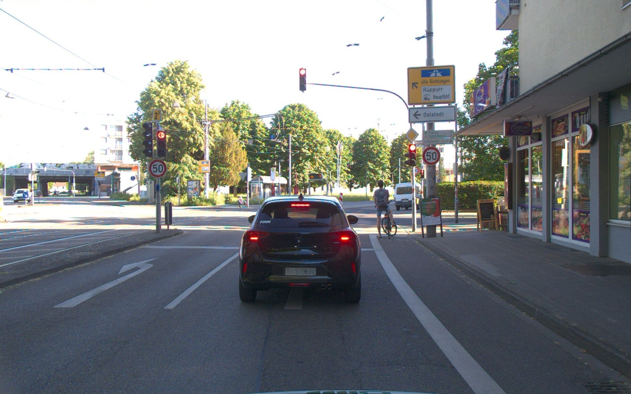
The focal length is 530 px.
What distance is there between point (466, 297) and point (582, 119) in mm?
6290

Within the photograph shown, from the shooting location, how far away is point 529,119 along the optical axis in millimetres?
14689

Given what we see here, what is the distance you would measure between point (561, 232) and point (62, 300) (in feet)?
36.6

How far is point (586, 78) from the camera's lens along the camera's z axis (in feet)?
30.7

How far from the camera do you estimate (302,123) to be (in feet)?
245

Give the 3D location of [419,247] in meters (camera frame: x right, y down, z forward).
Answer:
(2.74, 1.42, 14.72)

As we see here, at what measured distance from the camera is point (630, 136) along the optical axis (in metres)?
10.6

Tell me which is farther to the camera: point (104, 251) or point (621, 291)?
point (104, 251)

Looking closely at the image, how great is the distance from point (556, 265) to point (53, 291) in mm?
8436

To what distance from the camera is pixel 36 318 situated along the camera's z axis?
6.27 metres

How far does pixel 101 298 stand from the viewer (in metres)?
7.41

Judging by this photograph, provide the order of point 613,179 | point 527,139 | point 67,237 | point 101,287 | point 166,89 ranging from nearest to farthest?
point 101,287 → point 613,179 → point 527,139 → point 67,237 → point 166,89

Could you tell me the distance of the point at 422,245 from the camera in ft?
50.3

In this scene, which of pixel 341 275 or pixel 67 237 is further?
pixel 67 237

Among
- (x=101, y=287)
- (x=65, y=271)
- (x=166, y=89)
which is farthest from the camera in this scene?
(x=166, y=89)

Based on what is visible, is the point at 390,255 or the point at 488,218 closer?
the point at 390,255

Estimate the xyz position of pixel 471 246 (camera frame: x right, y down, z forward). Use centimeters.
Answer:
(379, 126, 1334)

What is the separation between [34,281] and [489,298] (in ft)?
23.8

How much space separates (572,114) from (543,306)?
23.4 feet

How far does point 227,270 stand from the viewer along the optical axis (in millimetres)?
10204

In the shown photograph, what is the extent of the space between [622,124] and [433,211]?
27.2 meters

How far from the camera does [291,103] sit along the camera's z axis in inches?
3059

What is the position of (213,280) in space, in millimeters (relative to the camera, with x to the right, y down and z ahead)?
(-1819, 1397, 8987)
